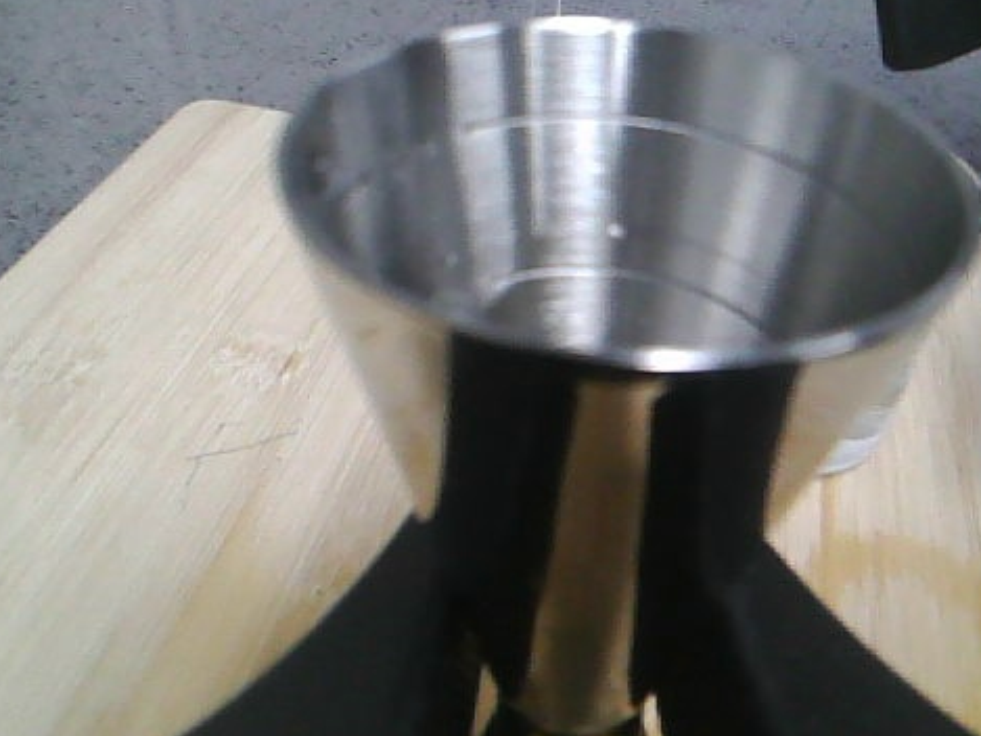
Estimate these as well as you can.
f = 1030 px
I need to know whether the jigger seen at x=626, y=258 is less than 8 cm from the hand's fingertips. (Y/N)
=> Y
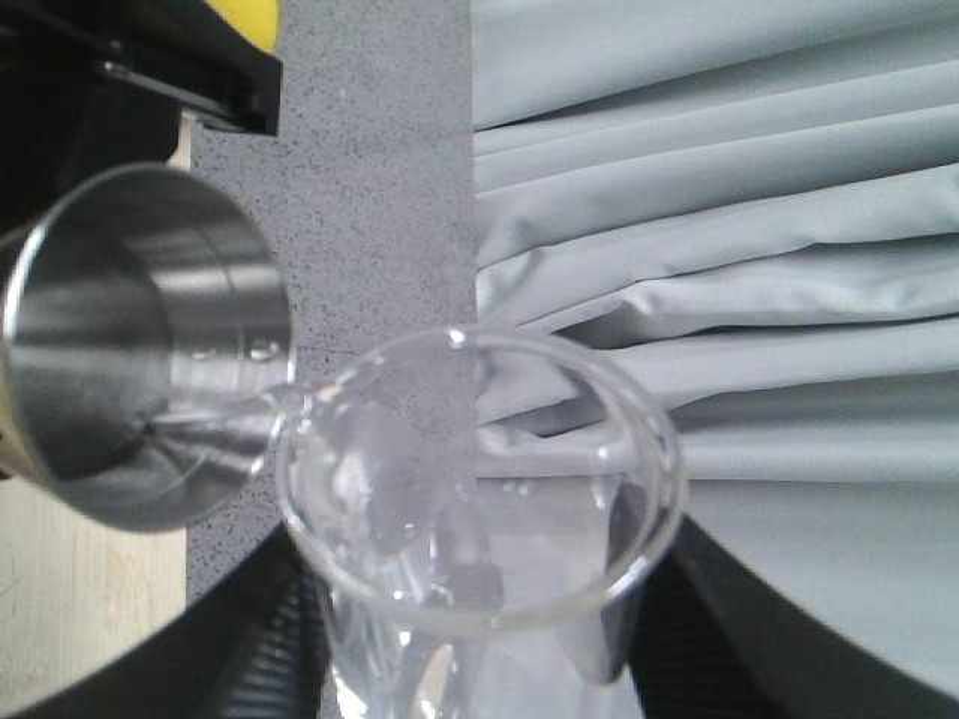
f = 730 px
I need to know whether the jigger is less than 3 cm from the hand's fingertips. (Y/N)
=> N
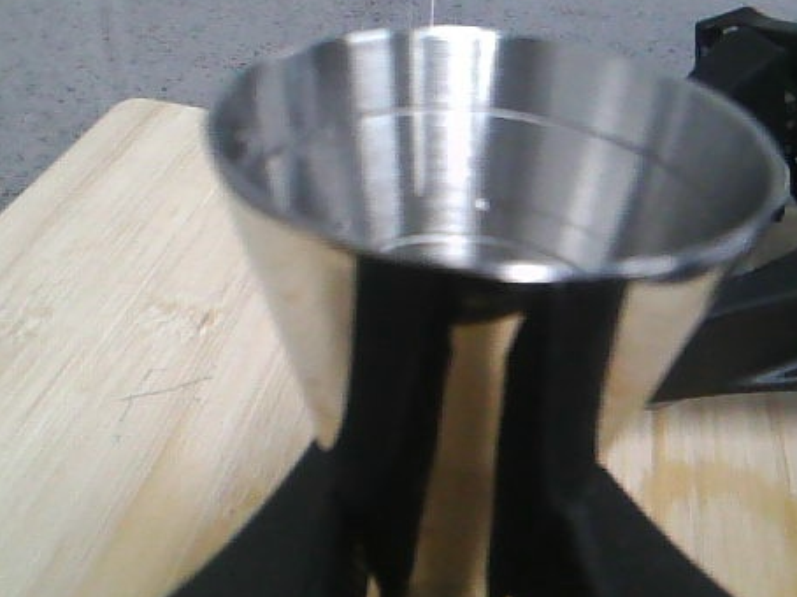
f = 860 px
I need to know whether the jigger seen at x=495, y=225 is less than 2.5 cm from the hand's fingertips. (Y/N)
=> N
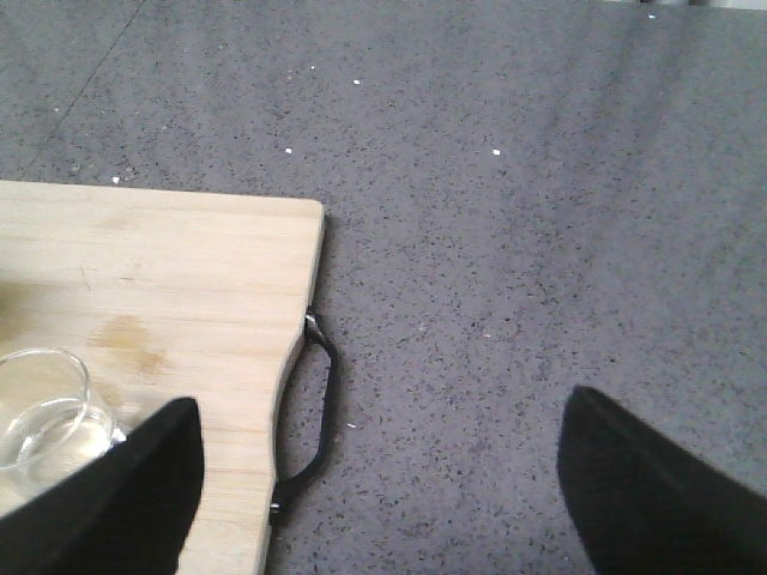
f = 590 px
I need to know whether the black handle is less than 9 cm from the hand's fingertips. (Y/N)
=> N
